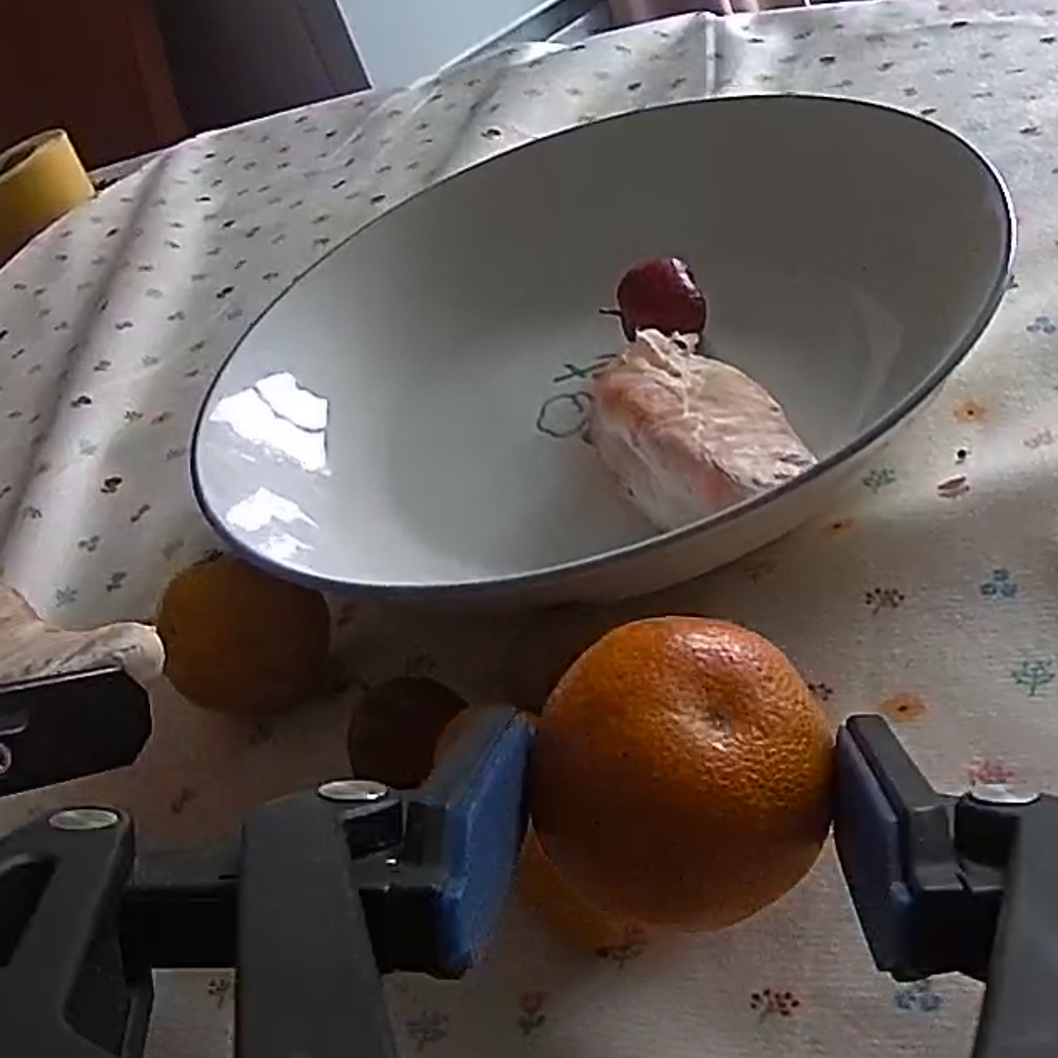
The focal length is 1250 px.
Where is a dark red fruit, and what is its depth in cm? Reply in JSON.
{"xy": [656, 297], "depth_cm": 31.0}
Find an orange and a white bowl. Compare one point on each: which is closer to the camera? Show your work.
Orange: at (685, 750), depth ≈ 13.0 cm
White bowl: at (387, 433), depth ≈ 32.6 cm
Comparison: 13.0 < 32.6
Closer to the camera: orange
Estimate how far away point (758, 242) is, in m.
0.34
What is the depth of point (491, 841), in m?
0.11
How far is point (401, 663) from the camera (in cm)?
26.3
